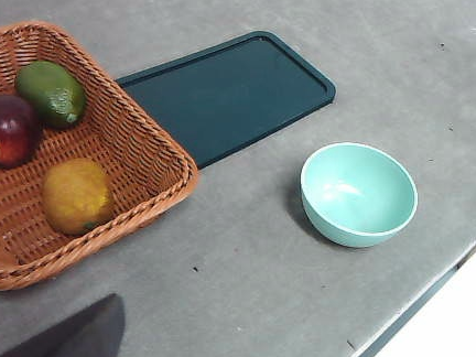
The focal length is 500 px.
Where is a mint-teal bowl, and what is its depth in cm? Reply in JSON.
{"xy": [358, 196], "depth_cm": 54.5}
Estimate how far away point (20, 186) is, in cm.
47.3
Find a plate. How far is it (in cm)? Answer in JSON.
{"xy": [227, 95], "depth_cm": 62.4}
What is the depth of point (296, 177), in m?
0.564
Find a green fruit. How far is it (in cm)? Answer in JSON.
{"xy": [53, 92], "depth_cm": 49.1}
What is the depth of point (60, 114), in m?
0.495
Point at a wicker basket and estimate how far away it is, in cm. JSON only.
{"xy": [139, 134], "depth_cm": 49.0}
